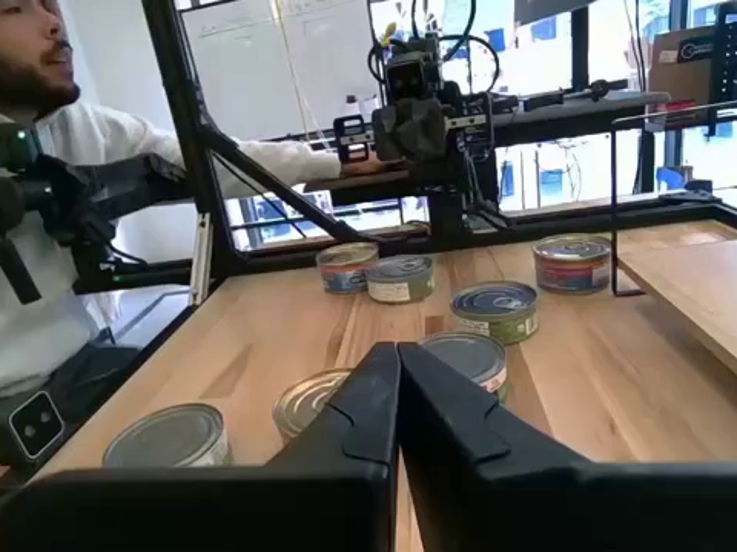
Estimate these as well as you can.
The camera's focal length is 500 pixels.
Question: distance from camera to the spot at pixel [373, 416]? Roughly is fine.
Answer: 3 inches

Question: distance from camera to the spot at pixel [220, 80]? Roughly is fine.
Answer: 85 inches

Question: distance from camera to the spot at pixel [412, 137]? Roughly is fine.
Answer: 21 inches

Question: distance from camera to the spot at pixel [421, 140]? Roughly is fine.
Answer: 21 inches

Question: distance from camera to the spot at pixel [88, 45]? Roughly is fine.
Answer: 88 inches

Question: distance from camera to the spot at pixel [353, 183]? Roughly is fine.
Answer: 30 inches

